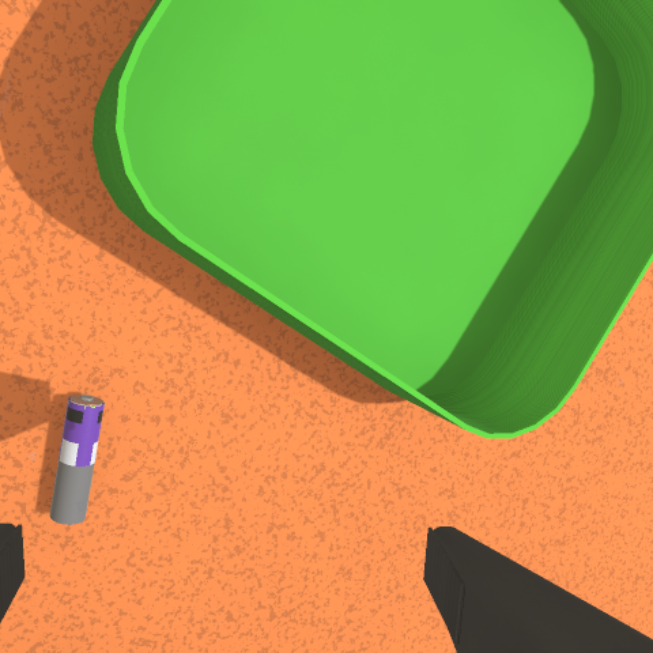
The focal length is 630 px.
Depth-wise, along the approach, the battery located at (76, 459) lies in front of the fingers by 9.6 cm.
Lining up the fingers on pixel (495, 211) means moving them 13.1 cm to the right and 7.3 cm up.
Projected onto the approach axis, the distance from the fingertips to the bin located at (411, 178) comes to 15.9 cm.
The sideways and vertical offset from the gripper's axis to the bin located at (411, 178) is 8.4 cm to the right and 8.8 cm up.
